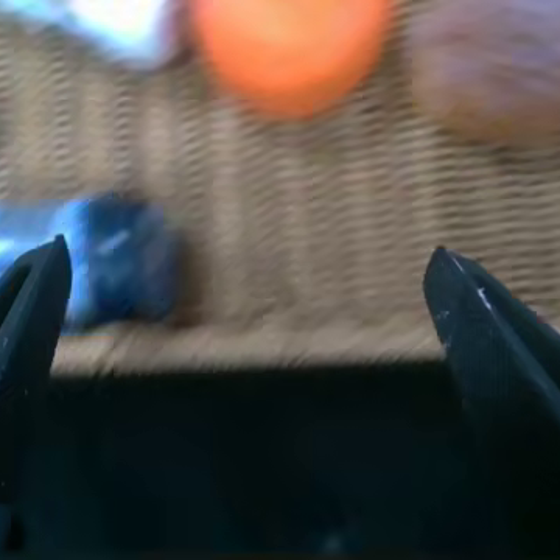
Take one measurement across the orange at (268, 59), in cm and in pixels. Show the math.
Actual size ≈ 6.4 cm
Endpoints: (206, 59), (377, 59)
Size in pixels = 377 − 206 = 171 px
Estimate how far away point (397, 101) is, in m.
0.225
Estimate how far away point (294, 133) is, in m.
0.224
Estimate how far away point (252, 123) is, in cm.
22.5
